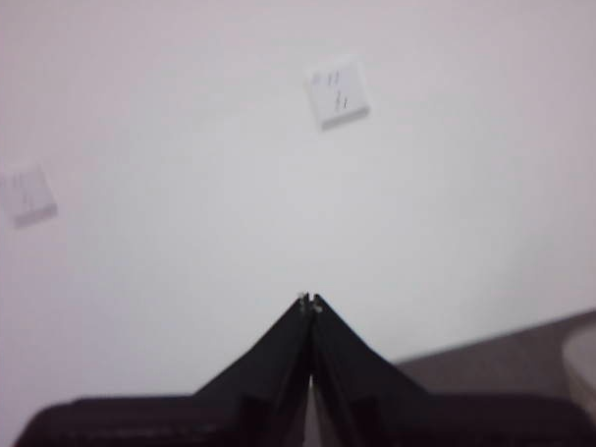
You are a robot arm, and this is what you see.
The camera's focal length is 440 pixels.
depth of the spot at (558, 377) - 66 cm.
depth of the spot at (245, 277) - 82 cm.
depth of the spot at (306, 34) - 74 cm.
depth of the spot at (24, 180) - 79 cm.
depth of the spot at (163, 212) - 80 cm.
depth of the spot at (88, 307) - 84 cm.
